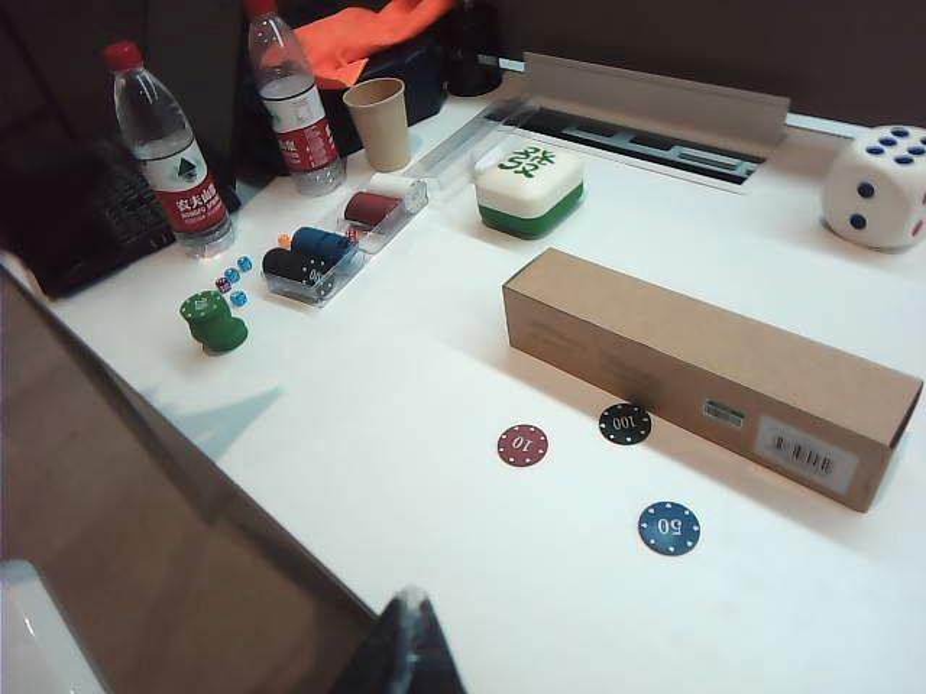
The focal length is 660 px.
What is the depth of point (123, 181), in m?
0.887
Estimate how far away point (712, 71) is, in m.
0.780
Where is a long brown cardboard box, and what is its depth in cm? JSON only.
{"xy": [705, 367], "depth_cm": 44.1}
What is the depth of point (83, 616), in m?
1.261
